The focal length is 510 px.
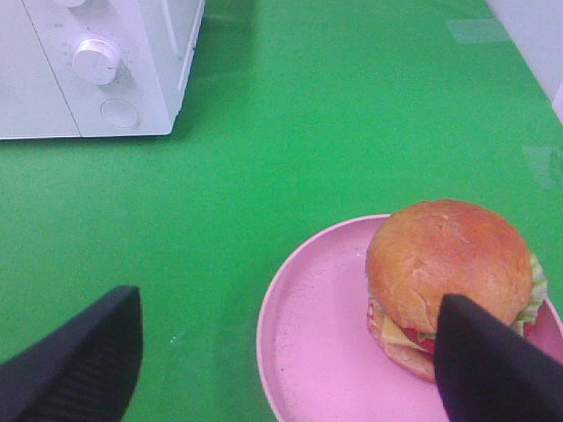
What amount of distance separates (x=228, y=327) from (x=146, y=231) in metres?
0.121

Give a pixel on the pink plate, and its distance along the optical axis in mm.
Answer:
(314,354), 370 mm

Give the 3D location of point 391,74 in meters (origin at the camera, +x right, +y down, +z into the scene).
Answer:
(0.124, -0.155, 0.574)

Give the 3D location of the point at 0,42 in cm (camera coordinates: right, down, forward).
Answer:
(-23.4, -14.1, 43.2)

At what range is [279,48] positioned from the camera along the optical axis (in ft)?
2.032

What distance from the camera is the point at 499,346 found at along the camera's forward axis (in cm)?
9.4

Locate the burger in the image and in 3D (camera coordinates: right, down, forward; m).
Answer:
[447, 273], at (0.098, 0.037, 0.302)

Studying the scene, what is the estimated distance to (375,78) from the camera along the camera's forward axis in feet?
1.875

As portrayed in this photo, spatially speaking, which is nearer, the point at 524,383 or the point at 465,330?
the point at 524,383

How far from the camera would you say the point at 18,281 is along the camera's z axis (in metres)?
0.427

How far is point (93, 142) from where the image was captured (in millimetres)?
530

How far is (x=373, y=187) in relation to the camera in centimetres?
46.9

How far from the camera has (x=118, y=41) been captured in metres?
0.435

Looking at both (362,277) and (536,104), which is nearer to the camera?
(362,277)

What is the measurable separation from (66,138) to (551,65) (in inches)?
21.09

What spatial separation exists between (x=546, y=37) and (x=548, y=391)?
60.2cm

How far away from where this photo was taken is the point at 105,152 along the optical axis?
0.520 metres

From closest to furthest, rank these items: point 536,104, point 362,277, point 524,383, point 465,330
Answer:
1. point 524,383
2. point 465,330
3. point 362,277
4. point 536,104

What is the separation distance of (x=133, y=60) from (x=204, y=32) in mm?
226
